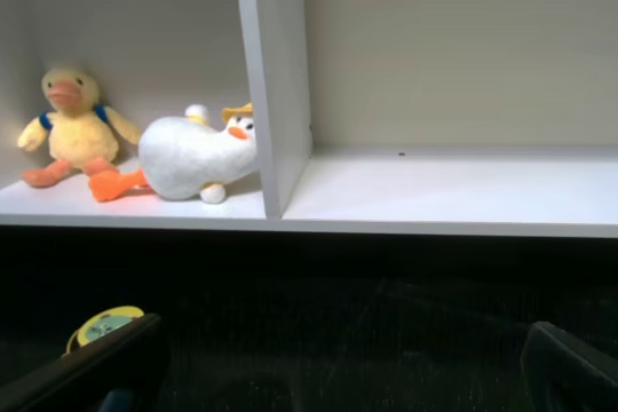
Q1. Give the lateral move that would center the gripper on the white duck at [193, 155]. Measure in m. Format: JSON Use signs: + is right.
A1. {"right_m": -0.140}

Q2. how far do I still have to push forward to be even with the white duck at [193, 155]
Measure in m. Format: JSON
A2. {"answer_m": 0.241}

Q3. What distance along the pointing axis separates the jaws from the yellow duck at [70, 124]? Measure in m. Format: JSON
A3. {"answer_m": 0.316}

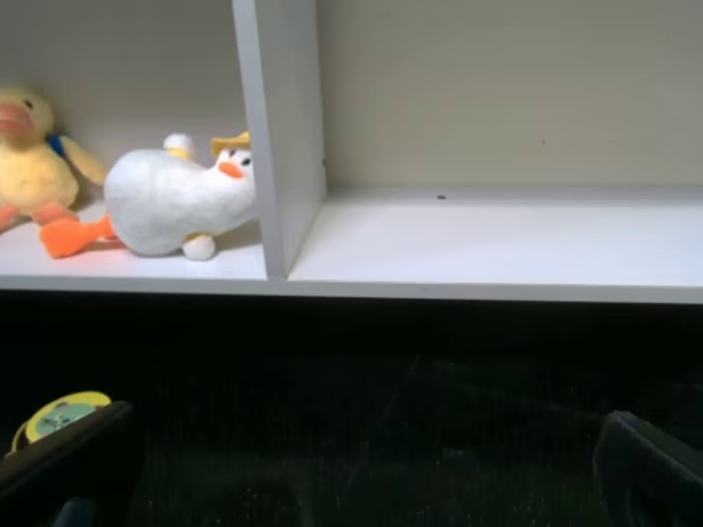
Q4. Give the lateral move that would center the gripper on the yellow duck at [10, 152]. Measure in m. Format: JSON Use signs: + is right.
A4. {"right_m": -0.307}

Q5. how far do I still have to push forward to be even with the yellow duck at [10, 152]
Measure in m. Format: JSON
A5. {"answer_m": 0.319}

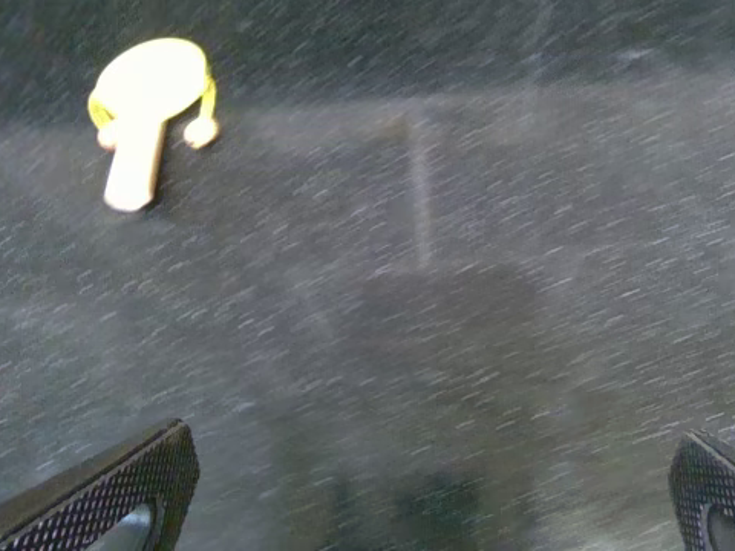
Q6. Give the lateral move that would center the gripper on the small yellow rattle drum at [153, 77]. Measure in m. Format: JSON Count right as positive.
A6. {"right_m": -0.144}

Q7. how far do I still have to push forward to be even with the small yellow rattle drum at [153, 77]
Measure in m. Format: JSON
A7. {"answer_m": 0.191}

